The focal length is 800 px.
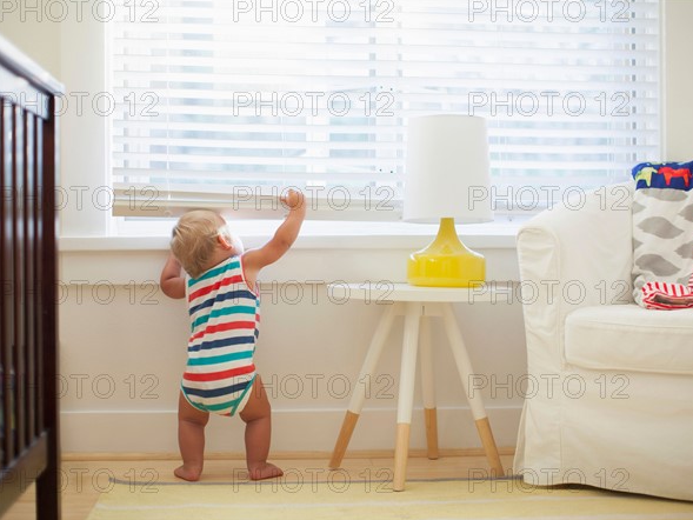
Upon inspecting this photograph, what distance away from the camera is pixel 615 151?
8.18ft

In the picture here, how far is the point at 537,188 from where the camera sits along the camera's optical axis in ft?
8.12

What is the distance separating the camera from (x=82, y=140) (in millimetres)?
2281

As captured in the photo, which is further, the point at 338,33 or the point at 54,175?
the point at 338,33

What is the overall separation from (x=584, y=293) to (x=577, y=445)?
36 centimetres

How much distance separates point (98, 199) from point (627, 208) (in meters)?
1.47

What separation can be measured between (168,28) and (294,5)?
376 millimetres

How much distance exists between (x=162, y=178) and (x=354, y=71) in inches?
25.7

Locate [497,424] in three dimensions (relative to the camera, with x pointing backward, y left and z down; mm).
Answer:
(-2343, -439, 478)

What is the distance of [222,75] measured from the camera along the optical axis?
236 cm

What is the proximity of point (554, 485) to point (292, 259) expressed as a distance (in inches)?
36.5

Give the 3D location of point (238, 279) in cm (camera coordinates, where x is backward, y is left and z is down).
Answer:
(-203, 27, 5)

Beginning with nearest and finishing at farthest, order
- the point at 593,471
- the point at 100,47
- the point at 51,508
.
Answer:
1. the point at 51,508
2. the point at 593,471
3. the point at 100,47

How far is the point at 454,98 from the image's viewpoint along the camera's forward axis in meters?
2.44

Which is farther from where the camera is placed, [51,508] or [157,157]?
[157,157]

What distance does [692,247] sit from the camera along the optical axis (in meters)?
2.10

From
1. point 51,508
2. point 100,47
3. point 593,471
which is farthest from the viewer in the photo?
point 100,47

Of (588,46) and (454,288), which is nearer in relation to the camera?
(454,288)

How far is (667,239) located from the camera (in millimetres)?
2111

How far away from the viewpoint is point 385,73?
2413 millimetres

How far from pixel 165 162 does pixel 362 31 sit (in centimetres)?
70

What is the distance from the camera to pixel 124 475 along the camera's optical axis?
80.1 inches

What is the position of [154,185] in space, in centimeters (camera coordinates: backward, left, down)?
(-232, 55, -22)
